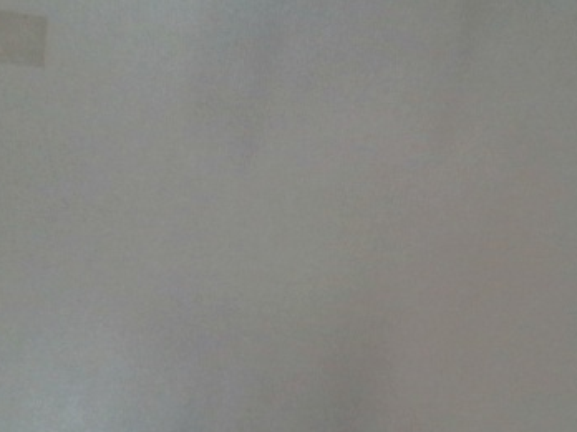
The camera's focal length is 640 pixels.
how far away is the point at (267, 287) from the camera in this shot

That's 34.2 centimeters.

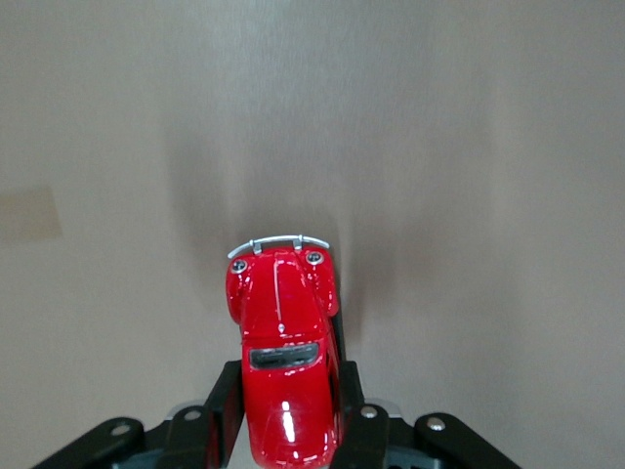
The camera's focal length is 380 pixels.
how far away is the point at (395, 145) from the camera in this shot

That's 16.1 centimeters.

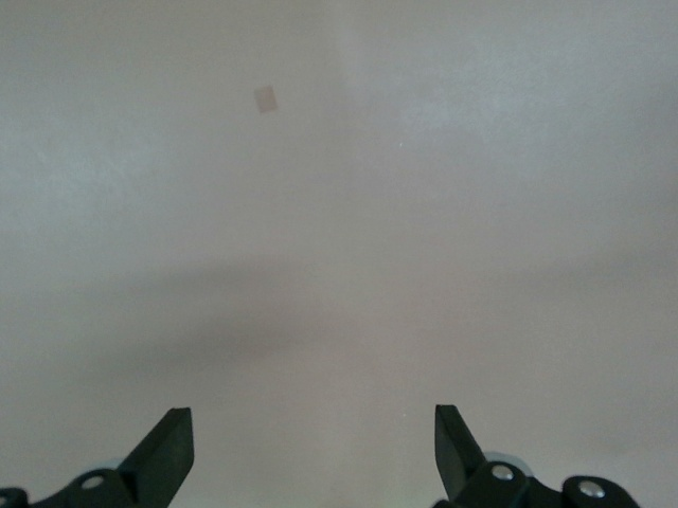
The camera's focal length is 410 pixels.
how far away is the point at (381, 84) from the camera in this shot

That's 50.5 centimeters.

